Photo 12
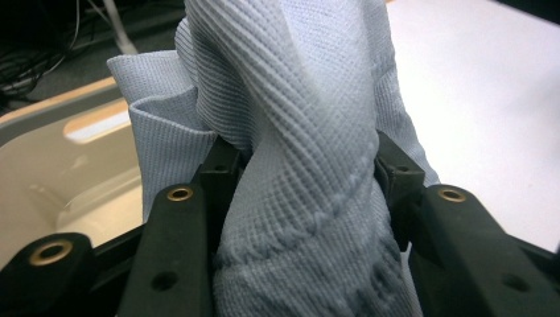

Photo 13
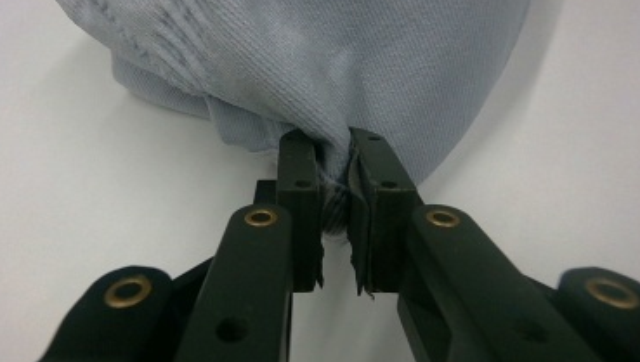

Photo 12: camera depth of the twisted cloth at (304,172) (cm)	6.7
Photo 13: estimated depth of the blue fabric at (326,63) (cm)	10.0
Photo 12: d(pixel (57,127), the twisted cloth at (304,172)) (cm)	22.0
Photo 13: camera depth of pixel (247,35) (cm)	8.7
